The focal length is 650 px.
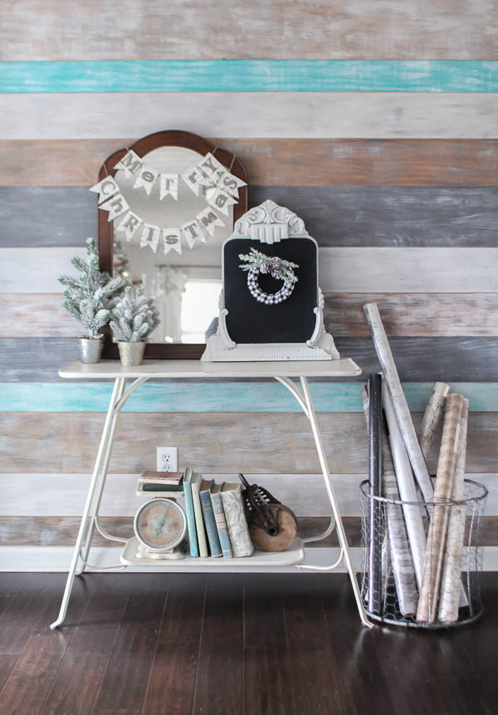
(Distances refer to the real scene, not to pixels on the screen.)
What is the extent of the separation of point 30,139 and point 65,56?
0.99 ft

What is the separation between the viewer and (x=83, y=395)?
233 centimetres

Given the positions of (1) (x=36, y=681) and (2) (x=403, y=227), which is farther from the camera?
(2) (x=403, y=227)

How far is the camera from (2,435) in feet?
7.66

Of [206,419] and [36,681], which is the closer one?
[36,681]

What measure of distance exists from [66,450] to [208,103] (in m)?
1.32

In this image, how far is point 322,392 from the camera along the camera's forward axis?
2.32m

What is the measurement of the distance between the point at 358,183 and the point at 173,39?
0.80m

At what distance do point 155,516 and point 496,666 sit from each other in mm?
1086

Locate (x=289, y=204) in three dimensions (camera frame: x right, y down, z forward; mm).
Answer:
(140, -530, 2244)

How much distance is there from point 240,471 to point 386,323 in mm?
746

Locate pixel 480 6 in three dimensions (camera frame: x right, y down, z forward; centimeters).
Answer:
(78, -118, 218)

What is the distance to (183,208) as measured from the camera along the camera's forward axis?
2.21m

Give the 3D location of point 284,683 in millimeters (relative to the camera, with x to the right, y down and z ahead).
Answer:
(95, 874, 1732)

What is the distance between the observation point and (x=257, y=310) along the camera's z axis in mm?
2186

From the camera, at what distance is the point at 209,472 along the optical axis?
92.3 inches

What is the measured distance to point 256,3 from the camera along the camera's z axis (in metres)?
2.17

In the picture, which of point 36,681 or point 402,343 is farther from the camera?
point 402,343

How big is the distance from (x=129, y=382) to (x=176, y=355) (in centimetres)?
22

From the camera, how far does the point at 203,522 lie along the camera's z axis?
202cm

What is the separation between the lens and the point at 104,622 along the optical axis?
2033 millimetres
